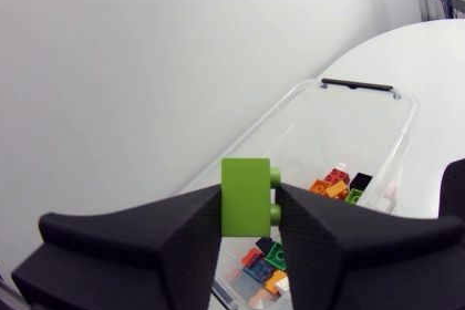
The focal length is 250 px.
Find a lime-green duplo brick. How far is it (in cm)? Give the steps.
Location: (243, 181)
Opposite edges: (250, 157), (250, 236)
Apparent size = 236 - 157 = 79 px
Physical size ~ 3.1 cm
Distance = focal length * physical size / apparent size = 250 * 3.1 / 79 = 9.8 cm
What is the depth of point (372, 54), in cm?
69.4
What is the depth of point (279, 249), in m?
0.322
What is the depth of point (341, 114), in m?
0.344
